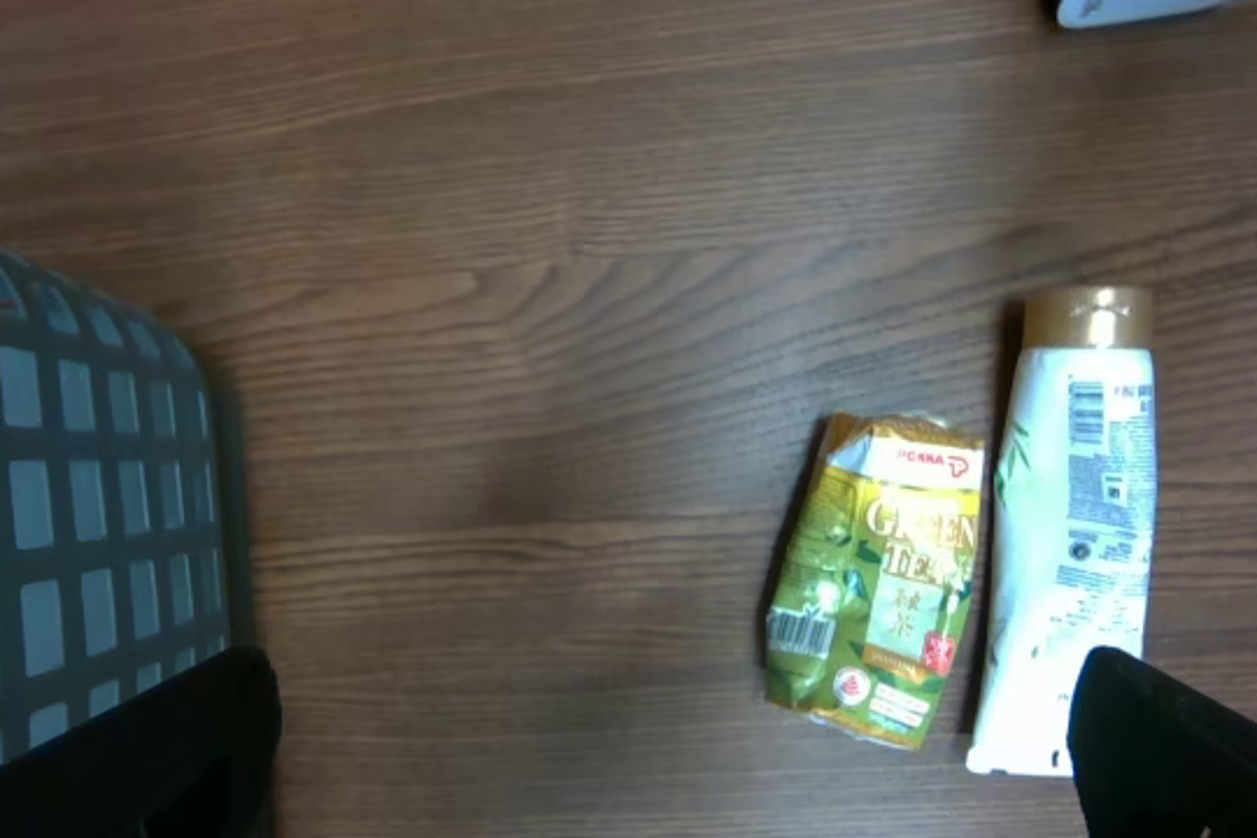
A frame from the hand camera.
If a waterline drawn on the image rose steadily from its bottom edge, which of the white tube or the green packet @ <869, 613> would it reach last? the white tube
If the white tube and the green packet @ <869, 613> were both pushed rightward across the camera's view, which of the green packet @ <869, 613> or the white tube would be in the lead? the white tube
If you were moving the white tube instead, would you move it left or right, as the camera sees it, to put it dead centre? left
